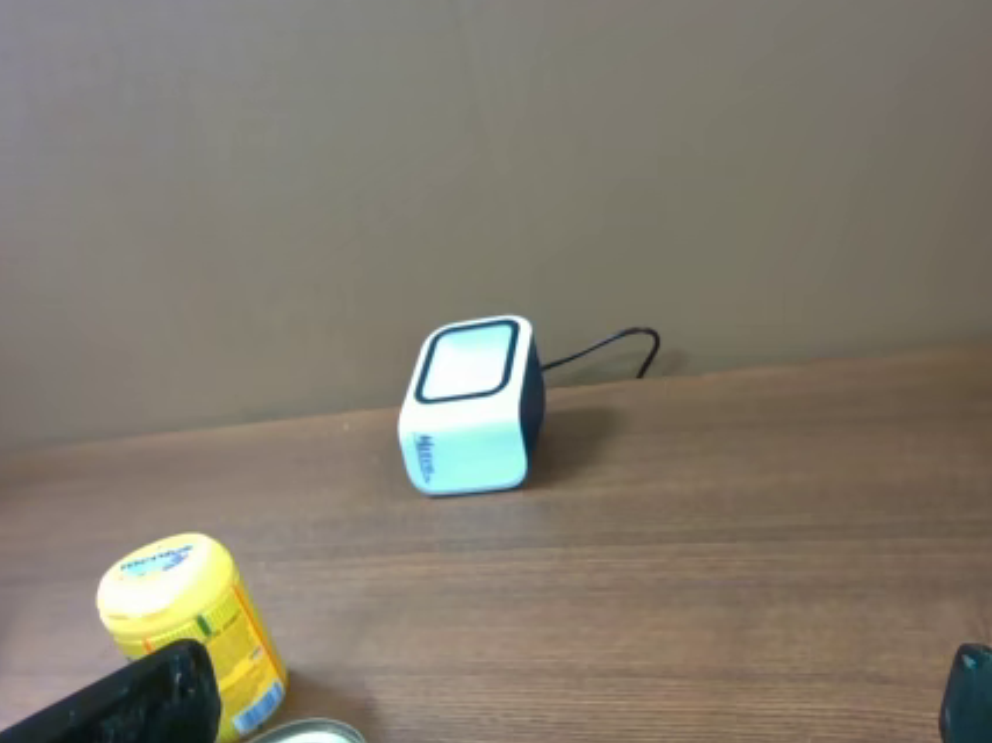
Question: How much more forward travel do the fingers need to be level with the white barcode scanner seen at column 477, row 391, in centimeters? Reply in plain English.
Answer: The forward distance from the fingertips along the gripper's pointing direction to the white barcode scanner seen at column 477, row 391 is 40.9 centimeters.

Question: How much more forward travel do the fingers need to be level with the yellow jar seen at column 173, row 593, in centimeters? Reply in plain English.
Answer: The forward distance from the fingertips along the gripper's pointing direction to the yellow jar seen at column 173, row 593 is 19.3 centimeters.

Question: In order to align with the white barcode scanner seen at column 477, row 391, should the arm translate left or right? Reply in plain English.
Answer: With respect to the fingers, the white barcode scanner seen at column 477, row 391 is located on the left.

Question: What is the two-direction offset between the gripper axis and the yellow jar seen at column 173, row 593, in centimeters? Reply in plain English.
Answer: To line the gripper up with the yellow jar seen at column 173, row 593 in its own frame, it should move 18.2 centimeters to the left and 14.4 centimeters down.

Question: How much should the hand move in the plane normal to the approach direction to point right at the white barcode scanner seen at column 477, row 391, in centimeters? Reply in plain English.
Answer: The in-plane displacement from the gripper axis to the white barcode scanner seen at column 477, row 391 amounts to 7.5 centimeters to the left and 14.1 centimeters down.

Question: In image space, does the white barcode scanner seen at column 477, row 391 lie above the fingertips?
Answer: Yes.

